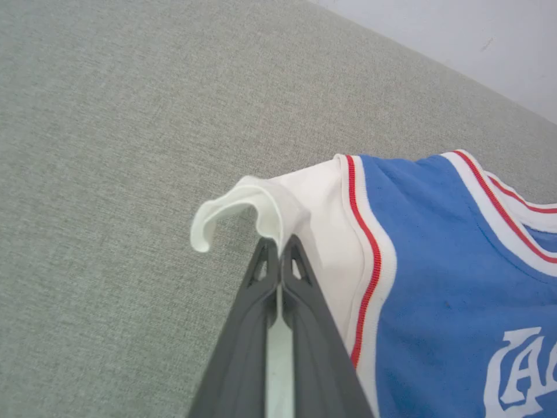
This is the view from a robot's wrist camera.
The surface at [151, 298] sits 5 in from the camera.
The surface at [407, 337] lies at roughly 6 in from the camera.
In this image, the surface at [524, 277] is behind the surface at [173, 256] by roughly 1 in.
Judging by eye, the surface at [74, 148] is 6 in from the camera.
Seen from the camera, the surface at [309, 278] lies at a depth of 3 in.
